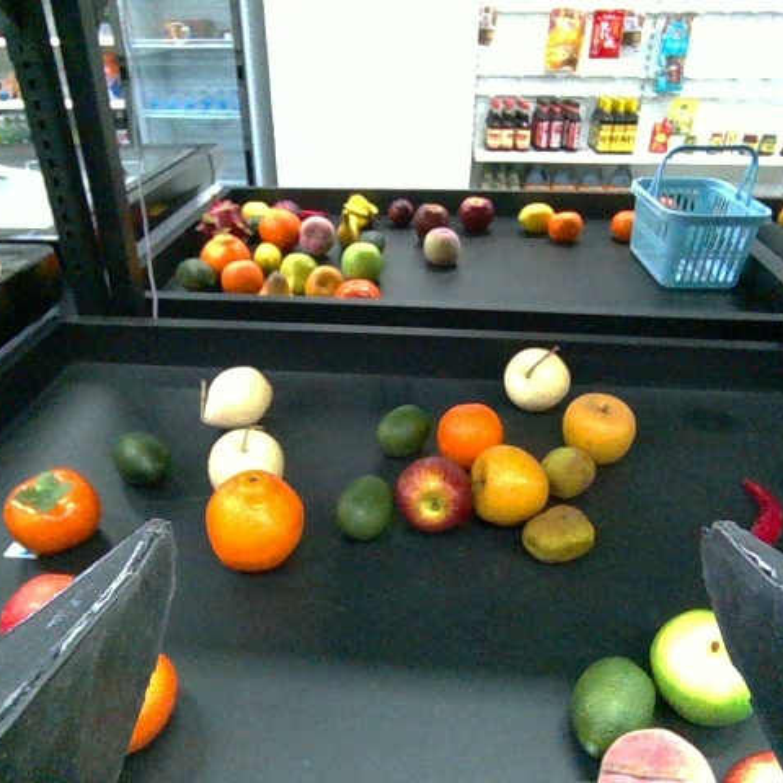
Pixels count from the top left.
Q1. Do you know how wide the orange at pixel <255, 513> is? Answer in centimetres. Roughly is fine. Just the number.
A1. 9

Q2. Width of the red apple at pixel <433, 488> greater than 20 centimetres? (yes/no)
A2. no

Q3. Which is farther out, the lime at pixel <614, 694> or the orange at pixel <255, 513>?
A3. orange

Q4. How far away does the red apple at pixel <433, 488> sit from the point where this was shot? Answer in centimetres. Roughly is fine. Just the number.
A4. 69

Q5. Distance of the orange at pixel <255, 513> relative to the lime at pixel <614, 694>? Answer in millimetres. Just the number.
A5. 347

